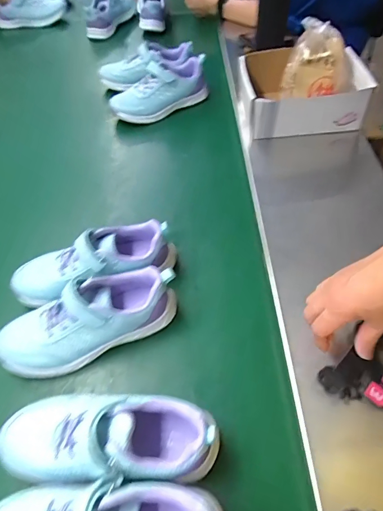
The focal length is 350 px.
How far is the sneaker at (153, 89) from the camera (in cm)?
81.9
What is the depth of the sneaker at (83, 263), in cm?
52.9
